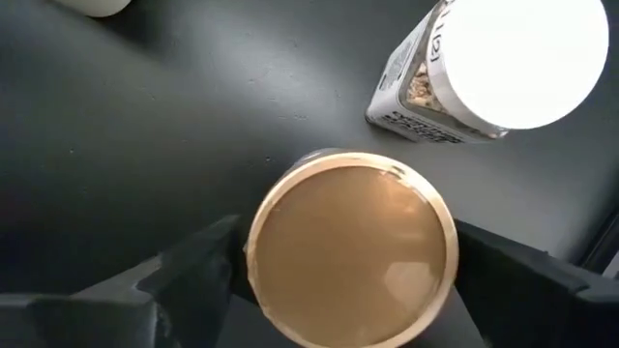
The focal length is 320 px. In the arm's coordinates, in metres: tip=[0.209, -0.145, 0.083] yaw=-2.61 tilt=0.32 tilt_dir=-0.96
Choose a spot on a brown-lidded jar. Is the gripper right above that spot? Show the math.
Brown-lidded jar: pixel (350, 248)
Where the gripper would land: (341, 230)
Gap right in the image ~ 0.001 m
Gap up in the image ~ -0.002 m
Image right, in the arm's axes = (cos(yaw), sin(yaw)) = (cos(-2.61), sin(-2.61)) = (-0.862, -0.507)
Image up, in the arm's axes = (-sin(yaw), cos(yaw)) = (0.507, -0.862)
Move = gap right * image right + gap up * image up = 0.001 * (-0.862, -0.507) + (-0.002) * (0.507, -0.862) = (-0.002, 0.001) m
New position = tip + move = (0.209, -0.145) + (-0.002, 0.001) = (0.207, -0.144) m
Length of the move = sqrt((-0.002)**2 + 0.001**2) = 0.002 m
Lined up (within 0.02 m)? 0.002 < 0.02, so yes
